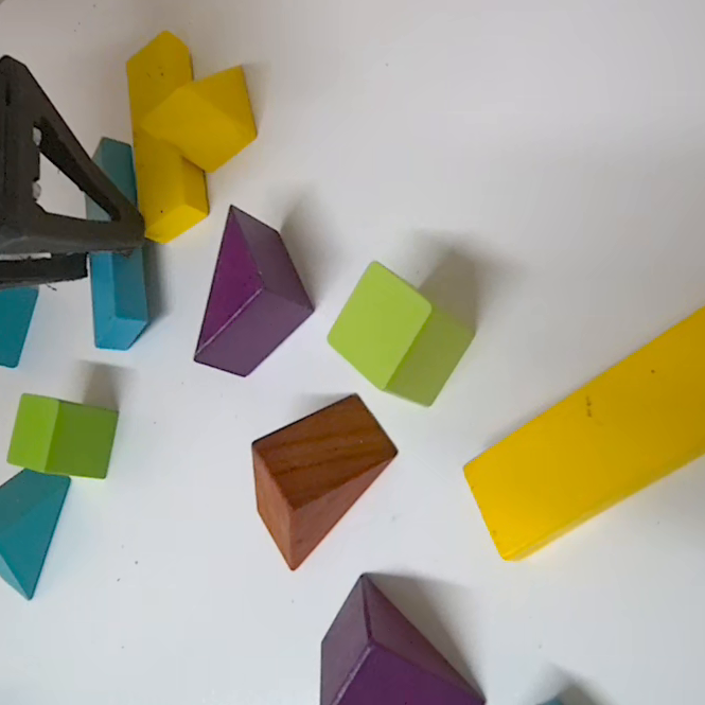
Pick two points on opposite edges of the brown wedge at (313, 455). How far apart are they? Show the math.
True size ≈ 3.4 cm
Edge pixels: (295, 422), (345, 514)
Size in the image = √((345 − 295)² + (514 − 422)²) = 105 px
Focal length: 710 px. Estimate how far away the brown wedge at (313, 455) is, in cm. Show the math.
Distance = focal length × true size ÷ size in the image = 710 × 3.4 ÷ 105 = 23.0 cm
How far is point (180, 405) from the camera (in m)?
0.304
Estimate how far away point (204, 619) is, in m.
0.278
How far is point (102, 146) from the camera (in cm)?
34.0
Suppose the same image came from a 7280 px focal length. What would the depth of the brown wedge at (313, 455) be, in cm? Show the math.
Distance = focal length × true size ÷ size in the image = 7280 × 3.4 ÷ 105 = 235.7 cm
